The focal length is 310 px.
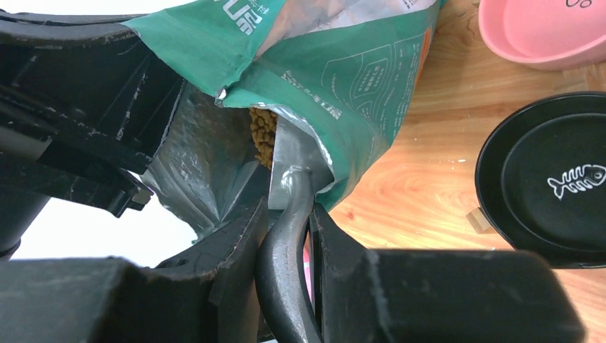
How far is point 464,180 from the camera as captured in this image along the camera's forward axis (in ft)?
1.12

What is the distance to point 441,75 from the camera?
0.37m

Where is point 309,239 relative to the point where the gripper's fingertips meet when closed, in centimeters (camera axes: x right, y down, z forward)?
(1.0, 0.8, -3.3)

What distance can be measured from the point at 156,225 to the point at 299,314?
2.365 feet

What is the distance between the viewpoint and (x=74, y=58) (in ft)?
0.38

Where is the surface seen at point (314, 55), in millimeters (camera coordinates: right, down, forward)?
(8, -67, 180)

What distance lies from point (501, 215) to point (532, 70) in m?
0.15

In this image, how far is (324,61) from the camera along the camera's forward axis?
182mm

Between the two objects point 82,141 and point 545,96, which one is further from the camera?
point 545,96

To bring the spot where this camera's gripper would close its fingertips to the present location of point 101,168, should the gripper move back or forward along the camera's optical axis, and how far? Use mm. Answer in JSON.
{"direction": "back", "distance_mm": 24}

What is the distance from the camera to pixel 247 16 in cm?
16.9

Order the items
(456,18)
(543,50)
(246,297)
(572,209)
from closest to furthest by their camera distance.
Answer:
(246,297)
(572,209)
(543,50)
(456,18)

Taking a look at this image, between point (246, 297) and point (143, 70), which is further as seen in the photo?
point (143, 70)

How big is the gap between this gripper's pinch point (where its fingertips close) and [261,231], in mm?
28

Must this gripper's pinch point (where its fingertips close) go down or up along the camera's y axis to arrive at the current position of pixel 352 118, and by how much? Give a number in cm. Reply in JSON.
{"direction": "up", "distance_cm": 4.7}

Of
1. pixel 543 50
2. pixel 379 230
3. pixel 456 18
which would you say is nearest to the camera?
pixel 543 50

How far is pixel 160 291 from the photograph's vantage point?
0.04 m

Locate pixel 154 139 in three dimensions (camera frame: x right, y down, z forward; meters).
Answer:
(-0.073, -0.015, 0.153)

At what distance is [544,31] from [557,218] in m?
0.16

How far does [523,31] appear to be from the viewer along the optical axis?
27.8cm

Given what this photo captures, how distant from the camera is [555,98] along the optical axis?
0.763 ft

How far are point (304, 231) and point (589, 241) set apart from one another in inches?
9.68

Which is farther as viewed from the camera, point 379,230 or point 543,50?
point 379,230

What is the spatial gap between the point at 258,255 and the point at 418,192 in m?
0.33

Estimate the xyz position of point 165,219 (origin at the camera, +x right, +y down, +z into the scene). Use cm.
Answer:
(-32.2, 12.0, 73.1)

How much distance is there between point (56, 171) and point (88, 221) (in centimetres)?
66.1

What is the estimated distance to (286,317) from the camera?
8.9cm
